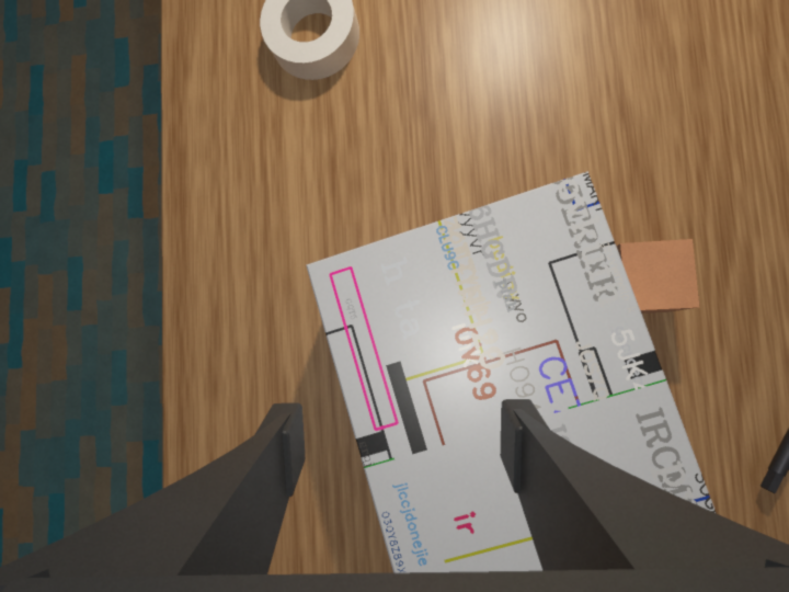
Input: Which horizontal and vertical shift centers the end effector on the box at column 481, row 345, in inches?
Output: 1.4 inches to the right, 0.2 inches up
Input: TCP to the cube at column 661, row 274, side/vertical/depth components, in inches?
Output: 5.0 inches to the right, 1.3 inches up, 3.8 inches forward
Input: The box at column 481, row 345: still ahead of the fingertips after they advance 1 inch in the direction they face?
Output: yes
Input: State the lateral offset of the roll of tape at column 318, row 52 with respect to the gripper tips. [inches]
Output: 1.9 inches to the left
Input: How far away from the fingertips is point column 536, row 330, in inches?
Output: 3.6 inches
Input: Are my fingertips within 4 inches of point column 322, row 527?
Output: no
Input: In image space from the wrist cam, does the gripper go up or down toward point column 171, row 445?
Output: down
